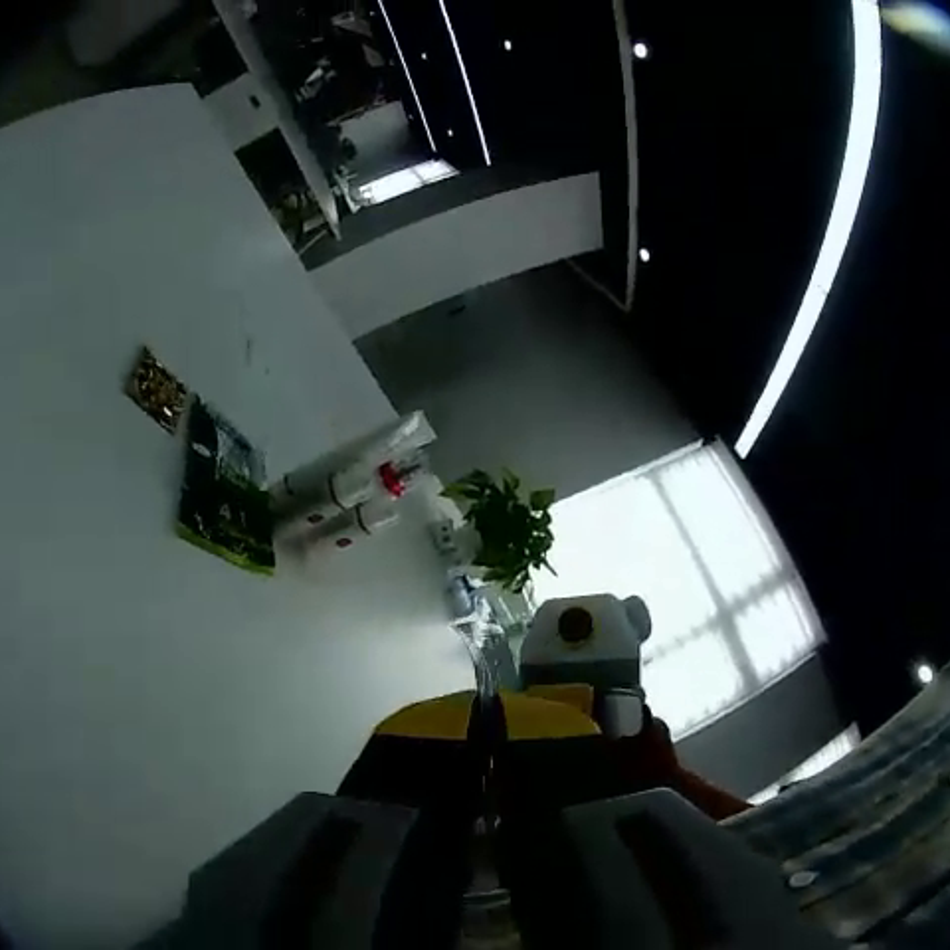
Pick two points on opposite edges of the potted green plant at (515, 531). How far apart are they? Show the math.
Actual size ≈ 26.5 cm
Edges: (464, 529), (553, 533)
Size in the image = sqrt((553 - 464)^2 + (533 - 529)^2) = 89 px
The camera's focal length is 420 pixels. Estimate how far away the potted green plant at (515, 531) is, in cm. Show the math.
Distance = focal length * actual size / size in the image = 420 * 26.5 / 89 = 125.1 cm
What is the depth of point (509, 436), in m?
2.94
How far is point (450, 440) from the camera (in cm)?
300.6
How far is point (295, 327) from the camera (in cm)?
66.9
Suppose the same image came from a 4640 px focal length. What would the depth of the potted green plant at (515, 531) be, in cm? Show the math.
Distance = focal length * actual size / size in the image = 4640 * 26.5 / 89 = 1381.6 cm
